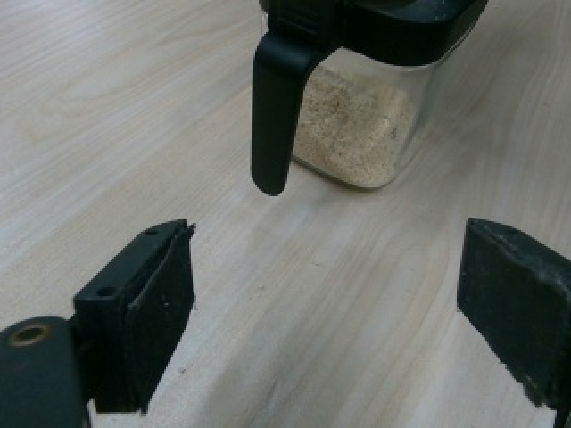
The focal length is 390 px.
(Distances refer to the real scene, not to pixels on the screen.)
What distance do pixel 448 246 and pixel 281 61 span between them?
0.105 metres

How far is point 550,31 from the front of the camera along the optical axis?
0.283m

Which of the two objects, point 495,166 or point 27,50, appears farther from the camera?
point 27,50

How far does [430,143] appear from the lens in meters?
0.203

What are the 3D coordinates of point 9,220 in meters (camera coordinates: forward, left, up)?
(0.164, 0.115, -0.003)

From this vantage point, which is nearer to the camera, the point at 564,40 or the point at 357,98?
the point at 357,98

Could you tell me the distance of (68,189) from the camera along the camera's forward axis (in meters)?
0.175

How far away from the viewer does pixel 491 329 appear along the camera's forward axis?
0.085 m

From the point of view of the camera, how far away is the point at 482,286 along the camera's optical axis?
0.088 metres

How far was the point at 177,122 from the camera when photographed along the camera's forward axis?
0.673 ft

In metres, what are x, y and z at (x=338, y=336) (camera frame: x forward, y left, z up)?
(0.140, -0.019, -0.044)

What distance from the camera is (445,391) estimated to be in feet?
0.424

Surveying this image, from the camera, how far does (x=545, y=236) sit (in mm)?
169

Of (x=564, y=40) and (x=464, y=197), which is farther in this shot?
(x=564, y=40)

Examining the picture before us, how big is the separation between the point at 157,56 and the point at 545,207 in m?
0.232

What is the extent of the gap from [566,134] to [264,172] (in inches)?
7.12

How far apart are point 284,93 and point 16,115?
0.162 meters

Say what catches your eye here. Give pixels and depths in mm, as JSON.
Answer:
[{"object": "container", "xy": [354, 125], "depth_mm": 158}]
